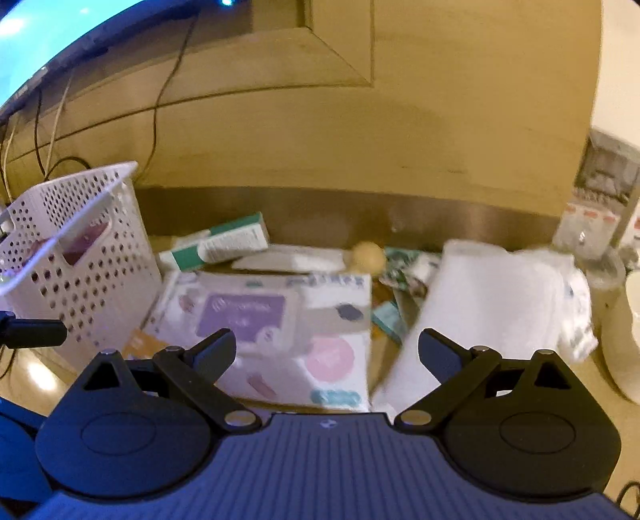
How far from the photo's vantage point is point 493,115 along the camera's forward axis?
23.5 centimetres

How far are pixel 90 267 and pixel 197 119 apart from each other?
0.201m

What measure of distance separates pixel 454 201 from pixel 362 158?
111 millimetres

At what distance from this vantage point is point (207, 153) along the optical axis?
1.051ft

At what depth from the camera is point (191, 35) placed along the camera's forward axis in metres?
0.233

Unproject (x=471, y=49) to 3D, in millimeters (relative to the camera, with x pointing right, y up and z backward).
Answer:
(132, 193, -199)

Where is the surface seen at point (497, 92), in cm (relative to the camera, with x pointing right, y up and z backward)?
(16.3, 16.1, -21.9)

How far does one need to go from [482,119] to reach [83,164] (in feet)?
1.854

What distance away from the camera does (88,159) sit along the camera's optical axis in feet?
1.138

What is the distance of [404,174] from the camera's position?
0.981ft

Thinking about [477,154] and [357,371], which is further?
[477,154]

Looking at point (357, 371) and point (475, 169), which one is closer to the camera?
point (357, 371)

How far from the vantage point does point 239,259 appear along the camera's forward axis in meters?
0.356

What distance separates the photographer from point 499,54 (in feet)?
0.635

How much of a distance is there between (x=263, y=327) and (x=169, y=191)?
0.253m

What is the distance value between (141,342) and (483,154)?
1.199ft

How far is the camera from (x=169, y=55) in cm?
24.6

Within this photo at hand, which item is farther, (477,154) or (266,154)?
(266,154)

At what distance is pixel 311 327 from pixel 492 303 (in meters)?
0.153

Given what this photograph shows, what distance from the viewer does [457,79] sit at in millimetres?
223

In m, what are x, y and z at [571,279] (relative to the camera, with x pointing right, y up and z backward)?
(0.221, -0.017, -0.203)
